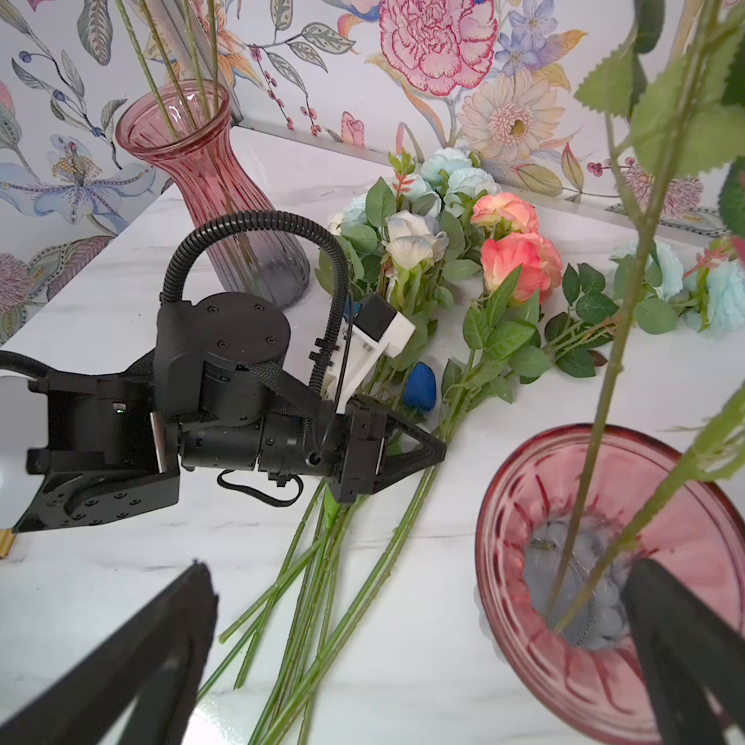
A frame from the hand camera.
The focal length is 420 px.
**Gust hitting the ribbed pink vase at (x=259, y=262) on its centre-facing side: would it move right or left in the photo?**
Left.

**After a horizontal mirror of the image, is the ribbed pink vase at (x=259, y=262) found to the left or right of the blue tulip at (x=420, y=386)?**
Right.

